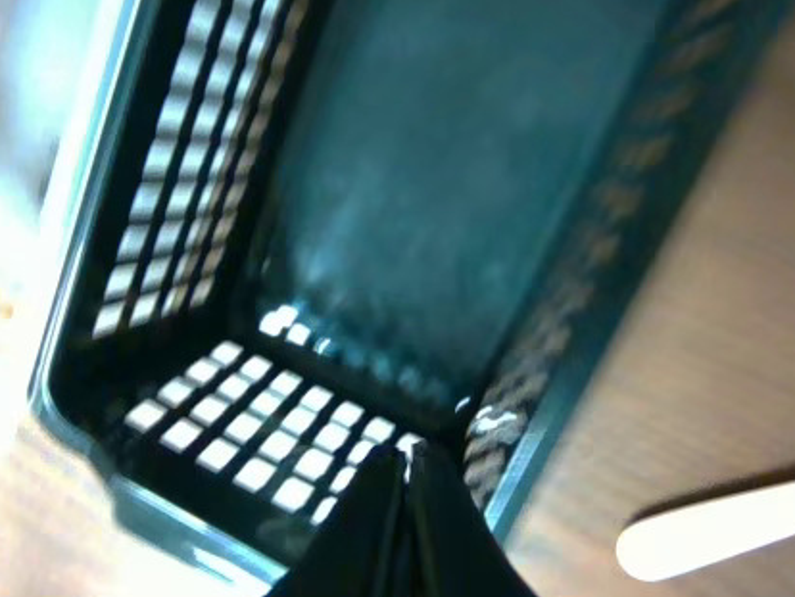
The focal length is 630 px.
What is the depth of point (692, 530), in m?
0.22
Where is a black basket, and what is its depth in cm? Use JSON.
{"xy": [402, 152], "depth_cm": 21.6}
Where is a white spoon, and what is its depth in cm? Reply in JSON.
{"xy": [684, 540], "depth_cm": 22.3}
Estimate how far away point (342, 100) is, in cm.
21.7
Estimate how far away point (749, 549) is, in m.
0.22
